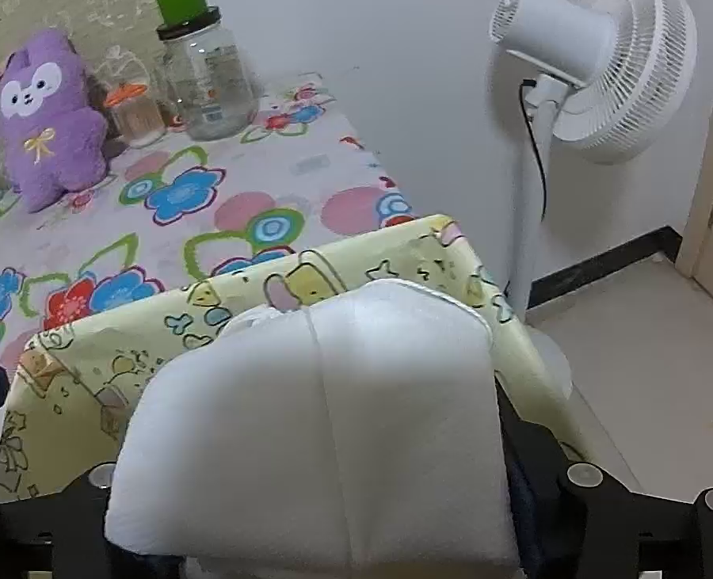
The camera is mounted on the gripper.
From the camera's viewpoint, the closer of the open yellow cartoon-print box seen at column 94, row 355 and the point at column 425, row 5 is the open yellow cartoon-print box seen at column 94, row 355.
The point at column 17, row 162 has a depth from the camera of 45.5 centimeters.
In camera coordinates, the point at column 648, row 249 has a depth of 115.3 centimeters.
